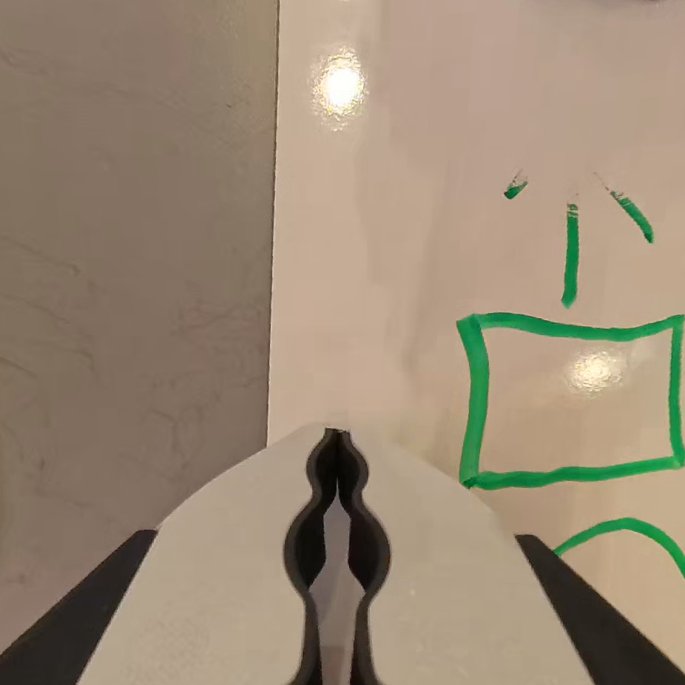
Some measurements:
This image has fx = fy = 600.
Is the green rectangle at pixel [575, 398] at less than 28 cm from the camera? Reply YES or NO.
YES
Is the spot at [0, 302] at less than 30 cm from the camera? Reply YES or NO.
YES
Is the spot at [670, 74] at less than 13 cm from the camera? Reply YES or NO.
NO
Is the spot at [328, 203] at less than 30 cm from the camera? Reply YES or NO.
YES
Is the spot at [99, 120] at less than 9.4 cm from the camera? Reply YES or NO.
NO
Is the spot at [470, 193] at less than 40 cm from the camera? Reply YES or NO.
YES
